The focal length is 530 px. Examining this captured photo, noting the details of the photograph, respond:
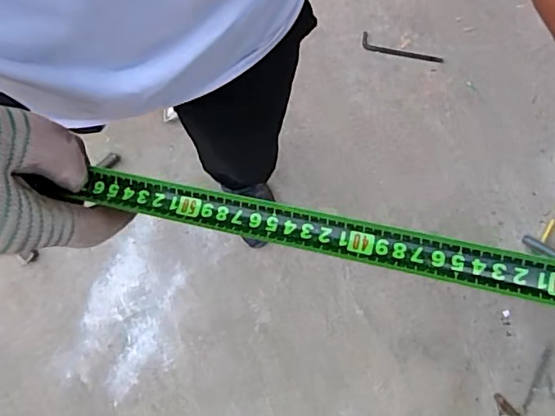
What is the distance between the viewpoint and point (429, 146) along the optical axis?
4.424 feet

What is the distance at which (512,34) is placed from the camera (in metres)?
1.37

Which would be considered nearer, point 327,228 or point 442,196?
point 327,228

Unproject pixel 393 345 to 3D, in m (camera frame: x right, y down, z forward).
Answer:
(0.290, 0.340, 1.286)

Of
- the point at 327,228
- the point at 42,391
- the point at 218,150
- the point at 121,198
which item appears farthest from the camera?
the point at 42,391

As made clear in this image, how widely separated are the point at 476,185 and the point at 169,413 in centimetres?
93.3

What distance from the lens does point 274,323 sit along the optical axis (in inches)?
50.51

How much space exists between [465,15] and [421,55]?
0.18 meters

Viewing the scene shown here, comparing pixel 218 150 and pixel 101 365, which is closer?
pixel 218 150

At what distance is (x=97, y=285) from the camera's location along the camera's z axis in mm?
1274

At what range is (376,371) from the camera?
1.28m

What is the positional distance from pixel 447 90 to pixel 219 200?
119.8 cm

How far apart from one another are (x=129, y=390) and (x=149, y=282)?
0.24 m

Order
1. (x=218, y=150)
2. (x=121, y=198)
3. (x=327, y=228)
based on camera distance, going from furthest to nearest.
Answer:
(x=218, y=150) → (x=121, y=198) → (x=327, y=228)

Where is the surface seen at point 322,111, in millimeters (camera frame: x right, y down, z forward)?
(117, -245, 1328)

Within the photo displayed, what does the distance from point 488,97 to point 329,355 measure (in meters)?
0.79

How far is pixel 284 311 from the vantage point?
4.213ft

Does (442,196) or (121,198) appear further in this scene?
(442,196)

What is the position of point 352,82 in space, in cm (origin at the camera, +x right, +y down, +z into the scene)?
(19.7, -32.4, 133.8)

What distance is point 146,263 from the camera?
127.7 cm

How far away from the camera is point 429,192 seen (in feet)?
4.37

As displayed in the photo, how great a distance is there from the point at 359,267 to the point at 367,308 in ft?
0.35

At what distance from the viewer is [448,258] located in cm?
25.8
